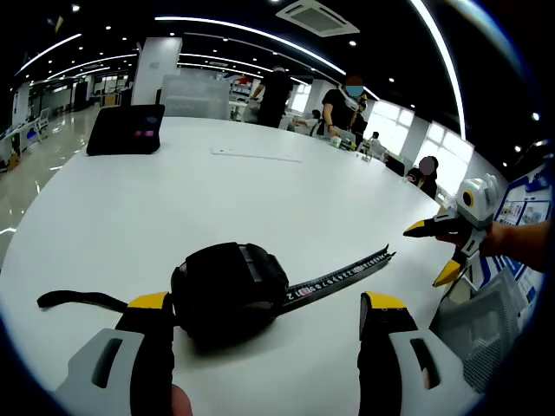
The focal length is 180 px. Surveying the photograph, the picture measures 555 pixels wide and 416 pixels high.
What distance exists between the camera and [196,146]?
498 millimetres

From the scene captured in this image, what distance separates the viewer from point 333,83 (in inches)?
199.57

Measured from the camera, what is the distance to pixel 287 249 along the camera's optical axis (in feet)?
0.84

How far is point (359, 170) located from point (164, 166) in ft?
2.84

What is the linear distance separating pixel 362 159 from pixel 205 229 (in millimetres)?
1360

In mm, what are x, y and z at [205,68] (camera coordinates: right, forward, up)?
(-2237, 4433, 4737)

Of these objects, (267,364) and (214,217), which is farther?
(214,217)

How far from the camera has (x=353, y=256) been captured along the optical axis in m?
0.28

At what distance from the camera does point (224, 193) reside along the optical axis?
0.33 m

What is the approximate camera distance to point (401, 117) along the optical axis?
4187 mm

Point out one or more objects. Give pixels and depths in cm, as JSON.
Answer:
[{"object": "case", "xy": [226, 285], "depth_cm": 9.3}]

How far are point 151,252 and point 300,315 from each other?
0.18 meters

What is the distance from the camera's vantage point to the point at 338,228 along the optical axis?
0.34 meters

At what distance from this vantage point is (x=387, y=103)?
450.3 cm

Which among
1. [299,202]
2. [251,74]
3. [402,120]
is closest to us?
[299,202]

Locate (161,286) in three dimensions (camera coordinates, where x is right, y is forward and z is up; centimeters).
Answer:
(-11.3, 15.2, -7.8)

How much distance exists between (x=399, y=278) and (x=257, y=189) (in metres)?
0.33

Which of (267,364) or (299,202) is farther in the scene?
(299,202)
